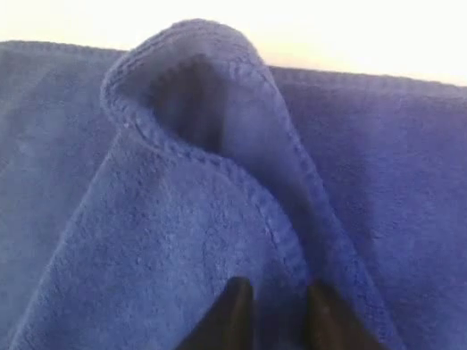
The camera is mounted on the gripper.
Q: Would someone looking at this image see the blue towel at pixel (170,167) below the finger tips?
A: no
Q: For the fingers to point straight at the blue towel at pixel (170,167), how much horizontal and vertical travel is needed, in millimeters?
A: 37 millimetres to the left, 26 millimetres up
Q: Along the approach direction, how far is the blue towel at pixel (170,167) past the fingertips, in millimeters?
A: 50 millimetres
